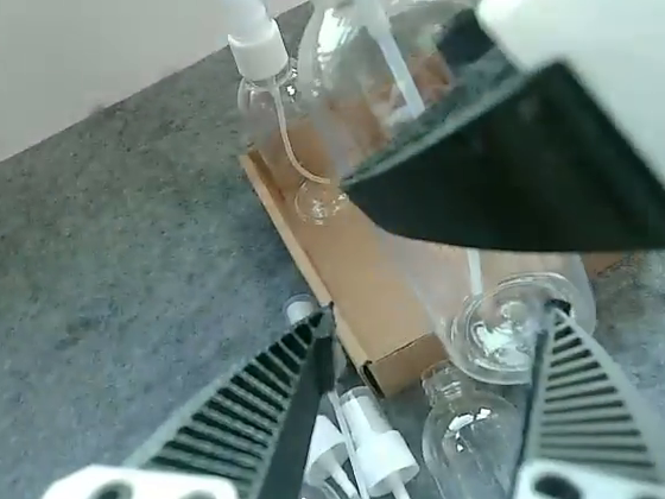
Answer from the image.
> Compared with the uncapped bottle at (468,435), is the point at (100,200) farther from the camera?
Yes.
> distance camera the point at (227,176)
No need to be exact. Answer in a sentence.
The point at (227,176) sits about 354mm away.
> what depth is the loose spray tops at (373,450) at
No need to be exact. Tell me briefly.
216mm or so.
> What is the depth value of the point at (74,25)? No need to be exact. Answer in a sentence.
The point at (74,25) sits about 390mm away.
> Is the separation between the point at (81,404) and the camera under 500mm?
Yes.
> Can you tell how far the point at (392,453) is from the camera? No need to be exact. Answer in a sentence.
The point at (392,453) sits about 214mm away.
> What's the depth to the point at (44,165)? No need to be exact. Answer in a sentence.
It's roughly 413mm from the lens.
